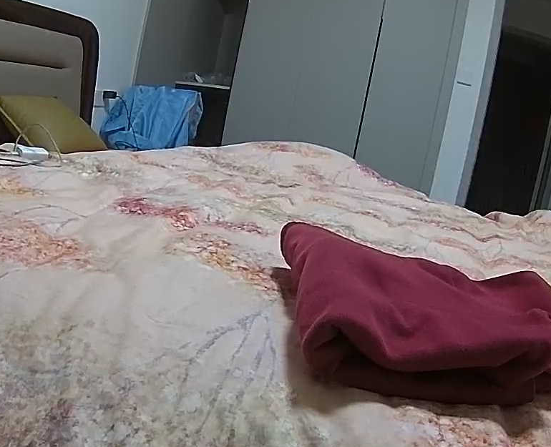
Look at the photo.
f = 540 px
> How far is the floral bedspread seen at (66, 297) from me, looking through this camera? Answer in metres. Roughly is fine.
Roughly 0.39 metres.
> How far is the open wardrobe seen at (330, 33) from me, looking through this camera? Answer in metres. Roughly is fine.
Roughly 3.12 metres.
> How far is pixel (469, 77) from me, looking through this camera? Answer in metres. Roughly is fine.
Roughly 2.96 metres.
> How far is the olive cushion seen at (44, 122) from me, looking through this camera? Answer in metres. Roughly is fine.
Roughly 1.74 metres.
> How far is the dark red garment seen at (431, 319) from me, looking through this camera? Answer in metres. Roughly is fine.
Roughly 0.36 metres.
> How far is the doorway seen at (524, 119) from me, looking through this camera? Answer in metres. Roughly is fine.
Roughly 4.34 metres.
